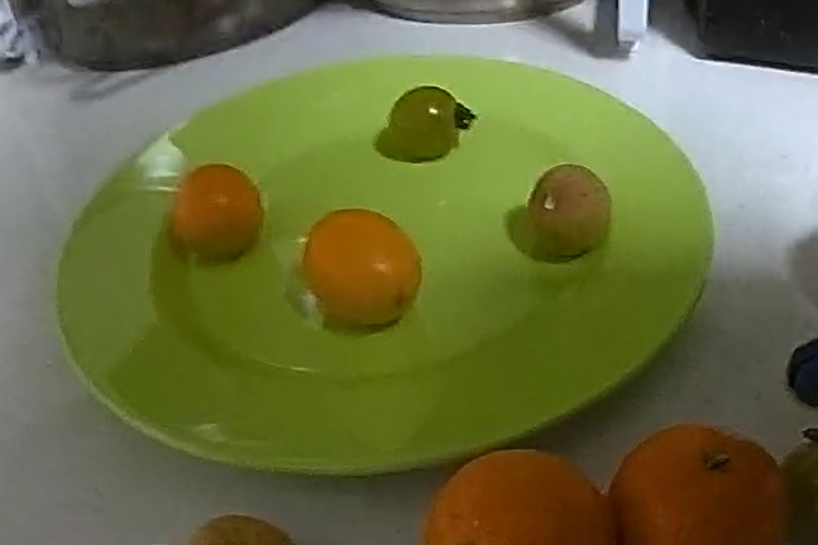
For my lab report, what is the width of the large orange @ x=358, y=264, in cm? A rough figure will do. Maybe 3 cm.
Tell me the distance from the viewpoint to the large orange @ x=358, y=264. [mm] The camera is 217 mm from the large orange @ x=358, y=264.
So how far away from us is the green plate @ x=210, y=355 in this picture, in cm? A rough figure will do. Estimated at 22 cm.
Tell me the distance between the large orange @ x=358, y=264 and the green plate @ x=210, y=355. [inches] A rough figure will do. Somewhere around 2 in.
